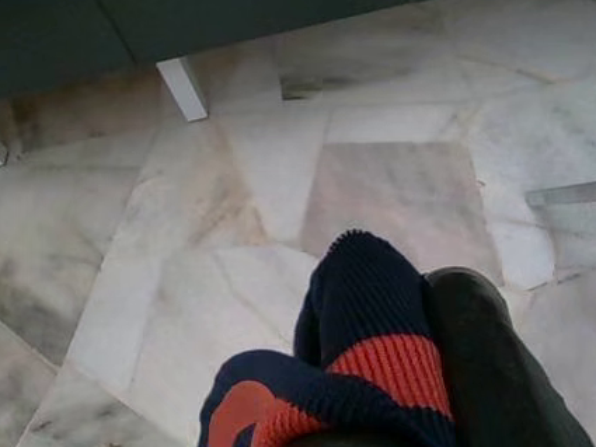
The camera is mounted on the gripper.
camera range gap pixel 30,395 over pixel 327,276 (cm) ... 75
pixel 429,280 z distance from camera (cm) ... 8
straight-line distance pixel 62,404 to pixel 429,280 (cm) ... 86
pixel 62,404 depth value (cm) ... 81
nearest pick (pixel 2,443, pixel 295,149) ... pixel 2,443
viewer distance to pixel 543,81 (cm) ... 91
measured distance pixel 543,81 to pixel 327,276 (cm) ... 95
